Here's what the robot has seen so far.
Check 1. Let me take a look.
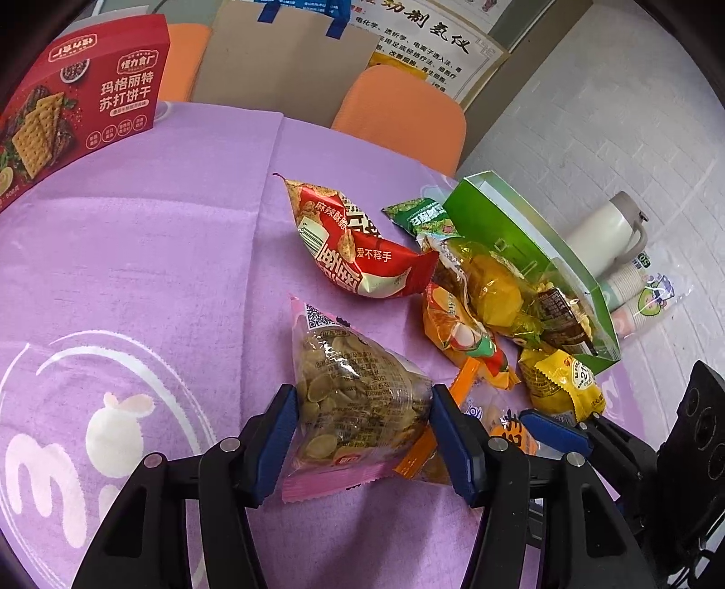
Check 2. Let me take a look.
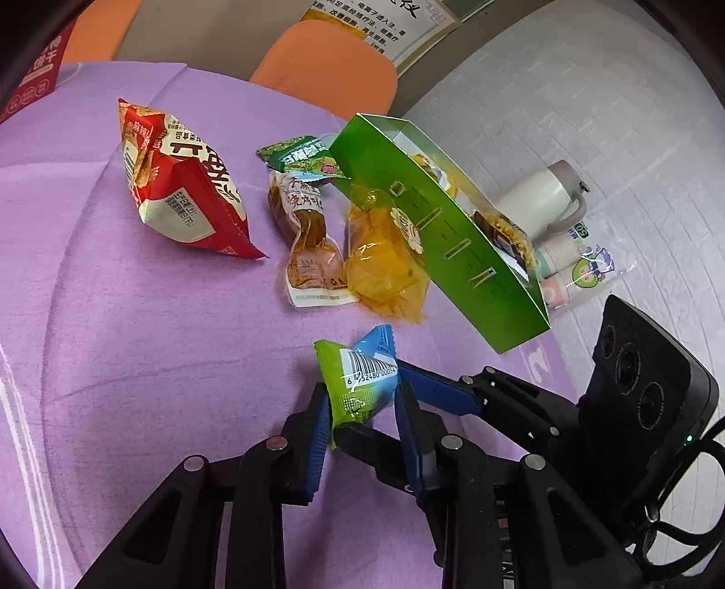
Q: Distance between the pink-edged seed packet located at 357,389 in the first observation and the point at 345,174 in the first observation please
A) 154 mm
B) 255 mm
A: B)
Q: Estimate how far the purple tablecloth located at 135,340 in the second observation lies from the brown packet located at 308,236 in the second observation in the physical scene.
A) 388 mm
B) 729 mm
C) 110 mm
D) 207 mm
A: C)
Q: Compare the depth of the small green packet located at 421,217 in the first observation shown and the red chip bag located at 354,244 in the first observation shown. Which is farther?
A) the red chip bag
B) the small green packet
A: B)
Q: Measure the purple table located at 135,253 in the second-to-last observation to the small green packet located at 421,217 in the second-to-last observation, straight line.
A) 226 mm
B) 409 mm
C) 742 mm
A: A)
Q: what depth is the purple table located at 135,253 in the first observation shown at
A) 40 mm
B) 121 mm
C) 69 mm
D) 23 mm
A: B)
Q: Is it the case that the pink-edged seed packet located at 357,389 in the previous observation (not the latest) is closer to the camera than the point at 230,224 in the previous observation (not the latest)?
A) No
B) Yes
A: B)
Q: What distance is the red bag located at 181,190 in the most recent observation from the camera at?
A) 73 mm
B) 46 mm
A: A)
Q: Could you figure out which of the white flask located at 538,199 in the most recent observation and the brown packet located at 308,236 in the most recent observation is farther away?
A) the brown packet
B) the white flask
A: B)
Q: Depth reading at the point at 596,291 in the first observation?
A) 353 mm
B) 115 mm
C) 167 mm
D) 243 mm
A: A)
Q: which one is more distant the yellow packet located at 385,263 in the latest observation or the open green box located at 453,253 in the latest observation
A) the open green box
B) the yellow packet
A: A)
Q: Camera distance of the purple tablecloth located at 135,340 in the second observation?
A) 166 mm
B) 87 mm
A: B)
